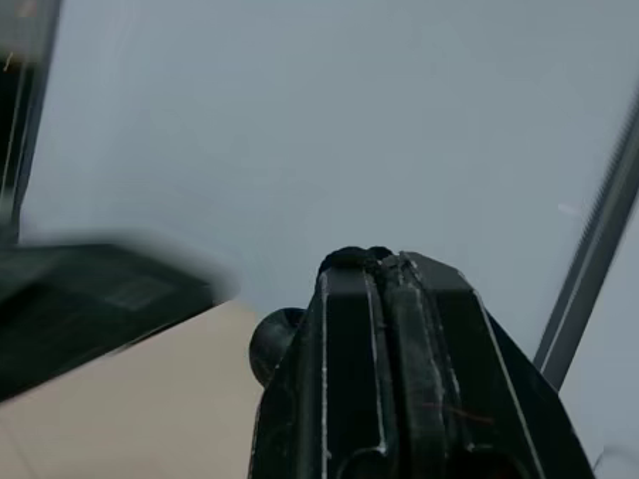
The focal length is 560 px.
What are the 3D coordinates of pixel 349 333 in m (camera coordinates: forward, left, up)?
(0.067, -0.004, -0.011)

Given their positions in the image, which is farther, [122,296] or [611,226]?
[611,226]

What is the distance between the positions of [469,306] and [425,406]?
0.016 meters

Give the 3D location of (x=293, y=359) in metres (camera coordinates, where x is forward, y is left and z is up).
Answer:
(0.067, 0.003, -0.014)

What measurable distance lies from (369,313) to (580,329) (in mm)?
706

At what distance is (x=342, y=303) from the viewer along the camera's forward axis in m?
0.072

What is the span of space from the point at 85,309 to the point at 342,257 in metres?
0.056

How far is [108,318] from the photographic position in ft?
0.356

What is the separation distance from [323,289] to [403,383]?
0.017m

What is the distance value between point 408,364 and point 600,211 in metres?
0.695

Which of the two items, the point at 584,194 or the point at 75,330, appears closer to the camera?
the point at 75,330

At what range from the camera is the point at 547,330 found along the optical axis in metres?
0.719

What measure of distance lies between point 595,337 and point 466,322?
69.6 cm

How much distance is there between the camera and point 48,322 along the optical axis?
4.21 inches

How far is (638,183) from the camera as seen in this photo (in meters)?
0.646

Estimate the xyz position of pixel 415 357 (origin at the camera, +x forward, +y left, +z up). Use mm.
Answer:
(66, -11, -14)

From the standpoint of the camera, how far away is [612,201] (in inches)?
26.14

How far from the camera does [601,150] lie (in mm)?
670

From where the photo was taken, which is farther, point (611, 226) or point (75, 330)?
point (611, 226)

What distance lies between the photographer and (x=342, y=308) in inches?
2.81

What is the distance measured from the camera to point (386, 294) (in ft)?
0.259
